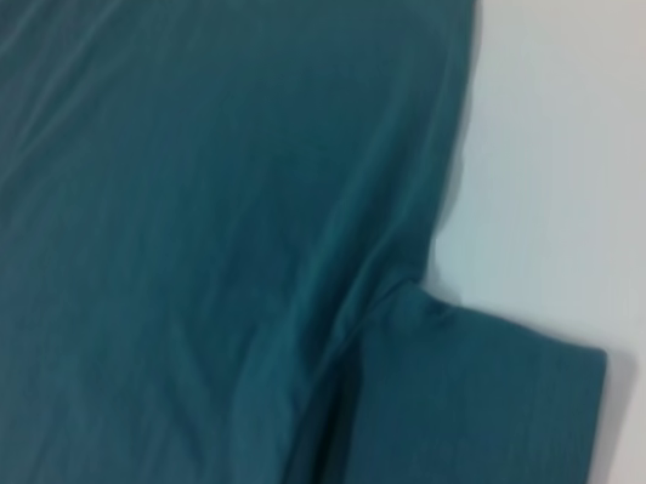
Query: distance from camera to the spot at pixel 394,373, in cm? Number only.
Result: 25.9
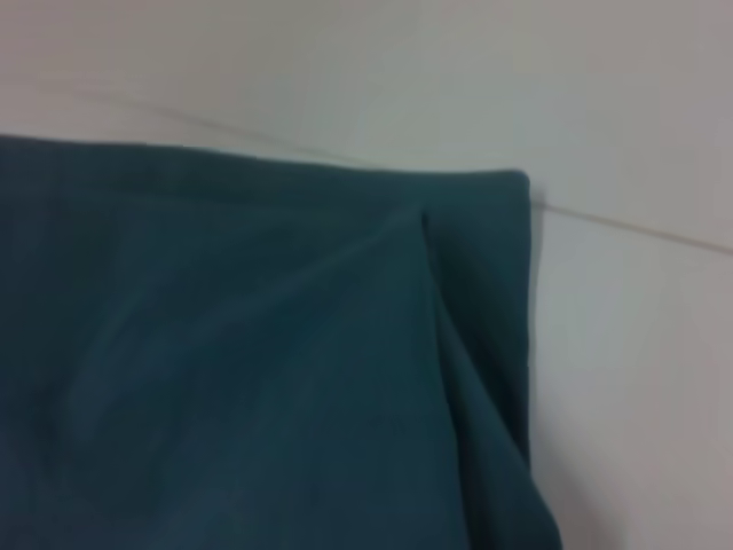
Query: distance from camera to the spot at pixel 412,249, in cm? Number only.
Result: 31.2
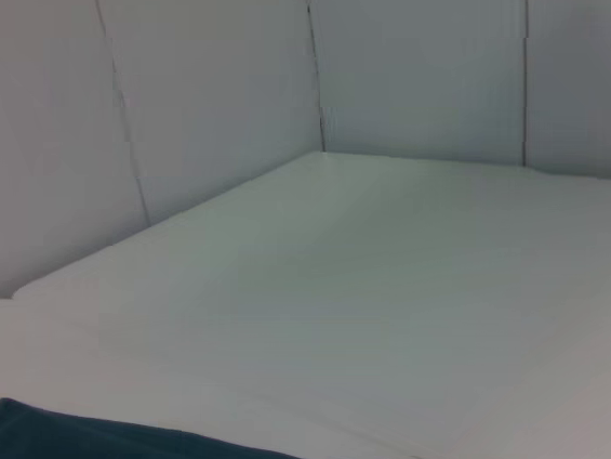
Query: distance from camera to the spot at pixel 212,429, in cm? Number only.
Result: 48.0
